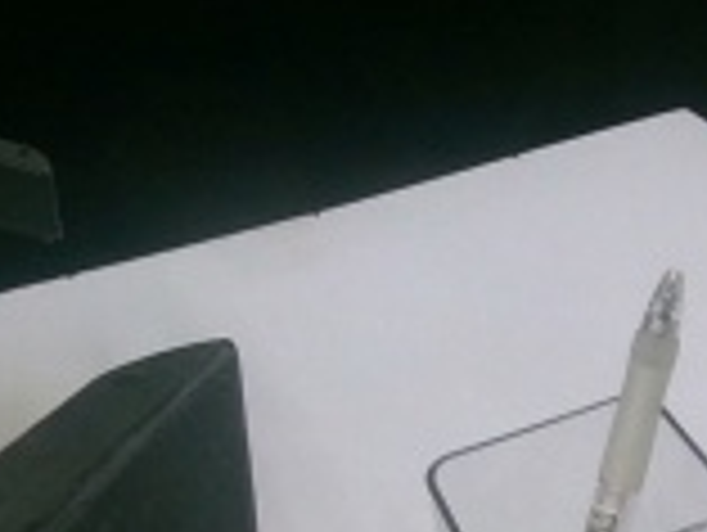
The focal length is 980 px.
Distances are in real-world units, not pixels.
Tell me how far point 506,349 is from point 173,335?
15.7 centimetres

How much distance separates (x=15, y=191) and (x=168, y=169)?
53.0cm

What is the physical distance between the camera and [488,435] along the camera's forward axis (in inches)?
15.26

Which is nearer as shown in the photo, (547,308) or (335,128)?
(547,308)

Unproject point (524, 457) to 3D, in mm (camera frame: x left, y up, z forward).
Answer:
(-42, -47, 238)

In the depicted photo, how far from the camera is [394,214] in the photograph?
55.4cm

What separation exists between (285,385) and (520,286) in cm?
12.2

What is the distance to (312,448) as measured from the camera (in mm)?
400

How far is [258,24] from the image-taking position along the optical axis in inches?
32.67

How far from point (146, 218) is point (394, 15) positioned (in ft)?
0.894

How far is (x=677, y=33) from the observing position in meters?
1.078

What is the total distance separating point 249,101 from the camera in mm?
843

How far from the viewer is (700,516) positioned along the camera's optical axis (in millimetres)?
221

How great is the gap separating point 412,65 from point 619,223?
43.4 centimetres

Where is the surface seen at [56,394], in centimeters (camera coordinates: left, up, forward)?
(12.4, -5.6, 45.6)

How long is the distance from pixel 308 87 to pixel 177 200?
0.143 meters

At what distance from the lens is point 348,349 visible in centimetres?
45.3

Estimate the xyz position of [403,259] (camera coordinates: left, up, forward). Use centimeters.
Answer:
(-2.7, 0.3, 51.2)

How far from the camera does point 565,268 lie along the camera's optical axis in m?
0.481
